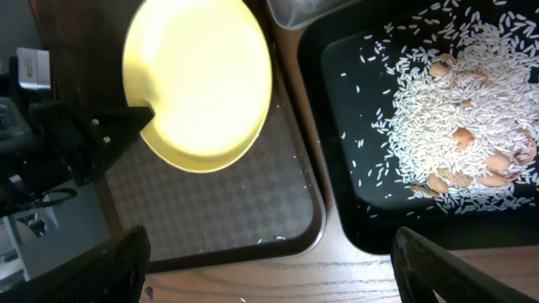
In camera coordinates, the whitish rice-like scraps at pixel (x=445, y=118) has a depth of 21 cm.
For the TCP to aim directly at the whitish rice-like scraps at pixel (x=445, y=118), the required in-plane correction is 14 cm right and 1 cm up.
